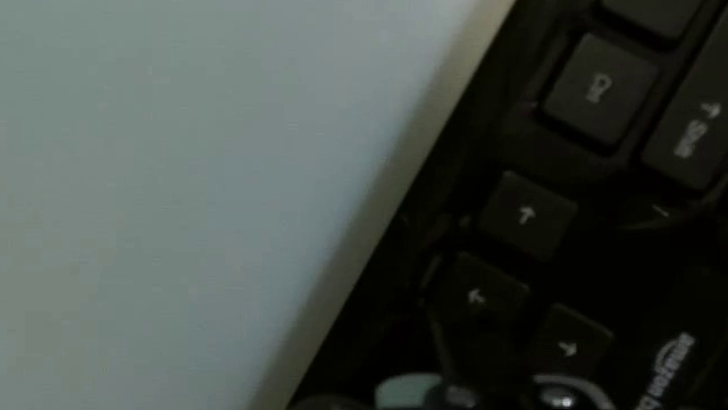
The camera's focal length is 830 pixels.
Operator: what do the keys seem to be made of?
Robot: black plastic
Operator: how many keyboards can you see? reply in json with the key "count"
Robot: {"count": 1}
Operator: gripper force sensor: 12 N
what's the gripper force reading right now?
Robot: 12 N
Operator: The point at (x=139, y=210) — depth? Answer in mm.
Robot: 194 mm
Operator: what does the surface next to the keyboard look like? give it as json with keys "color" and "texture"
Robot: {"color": "pale grey-blue", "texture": "smooth and plain"}
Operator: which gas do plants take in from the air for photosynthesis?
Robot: carbon dioxide
